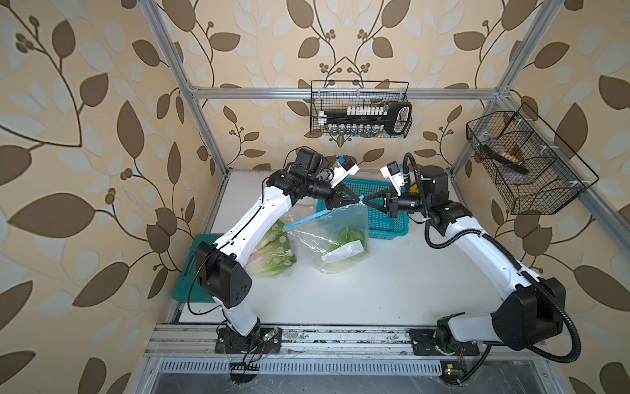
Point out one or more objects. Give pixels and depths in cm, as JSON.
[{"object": "dark tool in basket", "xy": [516, 167], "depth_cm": 76.4}]
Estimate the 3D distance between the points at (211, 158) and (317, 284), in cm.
77.9
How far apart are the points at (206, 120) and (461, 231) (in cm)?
104.6
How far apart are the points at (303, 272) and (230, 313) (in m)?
0.391
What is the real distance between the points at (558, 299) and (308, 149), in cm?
56.5
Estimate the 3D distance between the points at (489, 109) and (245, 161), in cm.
110.4
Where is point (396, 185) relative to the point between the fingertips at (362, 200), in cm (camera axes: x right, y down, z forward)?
8.6, -4.3, -5.5
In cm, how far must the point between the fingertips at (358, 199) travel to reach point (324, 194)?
11.9
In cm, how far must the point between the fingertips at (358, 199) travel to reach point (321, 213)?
12.4
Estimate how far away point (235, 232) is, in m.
0.478
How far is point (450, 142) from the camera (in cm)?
111.5
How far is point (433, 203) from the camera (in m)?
0.610
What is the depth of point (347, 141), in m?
1.128
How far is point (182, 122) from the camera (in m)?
0.936
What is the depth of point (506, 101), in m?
0.878
